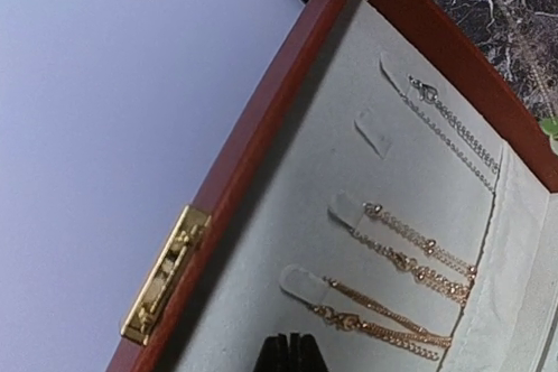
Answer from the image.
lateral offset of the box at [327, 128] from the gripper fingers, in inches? right 0.4 in
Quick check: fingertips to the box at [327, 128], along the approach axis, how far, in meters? approximately 0.042 m
